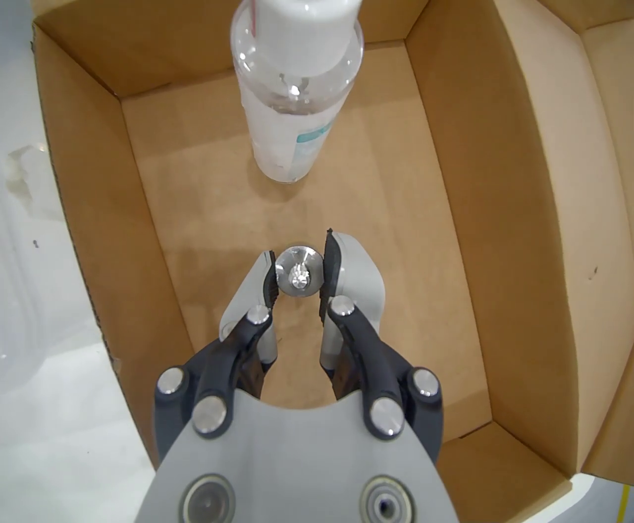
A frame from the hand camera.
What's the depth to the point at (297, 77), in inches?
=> Approximately 2.5 inches.
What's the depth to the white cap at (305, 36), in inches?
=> Approximately 2.0 inches.
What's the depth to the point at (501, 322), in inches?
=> Approximately 6.3 inches.
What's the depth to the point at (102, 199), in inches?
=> Approximately 4.3 inches.
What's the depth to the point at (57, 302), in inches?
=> Approximately 5.7 inches.
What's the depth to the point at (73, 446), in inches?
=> Approximately 5.9 inches.
